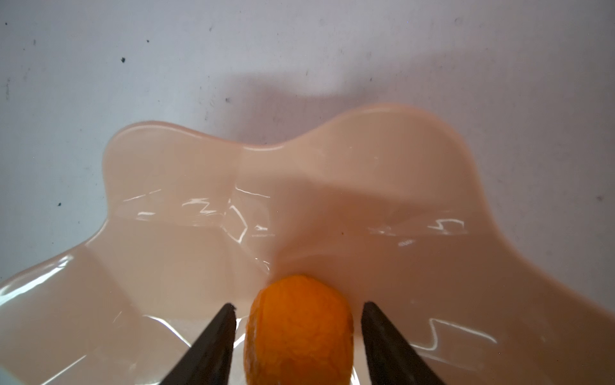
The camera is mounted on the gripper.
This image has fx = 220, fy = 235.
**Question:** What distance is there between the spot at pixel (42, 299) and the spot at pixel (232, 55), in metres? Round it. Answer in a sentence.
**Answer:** The spot at pixel (42, 299) and the spot at pixel (232, 55) are 0.16 metres apart.

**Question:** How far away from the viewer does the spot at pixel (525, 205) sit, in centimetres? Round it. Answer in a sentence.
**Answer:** The spot at pixel (525, 205) is at a depth of 11 centimetres.

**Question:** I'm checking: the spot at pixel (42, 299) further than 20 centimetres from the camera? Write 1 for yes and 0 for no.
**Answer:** 0

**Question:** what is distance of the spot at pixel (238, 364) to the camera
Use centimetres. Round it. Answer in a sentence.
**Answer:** The camera is separated from the spot at pixel (238, 364) by 12 centimetres.

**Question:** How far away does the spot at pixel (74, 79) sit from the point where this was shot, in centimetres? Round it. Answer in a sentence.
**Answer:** Measured from the camera, the spot at pixel (74, 79) is 19 centimetres away.

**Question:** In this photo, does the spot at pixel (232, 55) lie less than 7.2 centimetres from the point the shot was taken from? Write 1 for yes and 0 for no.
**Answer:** 0

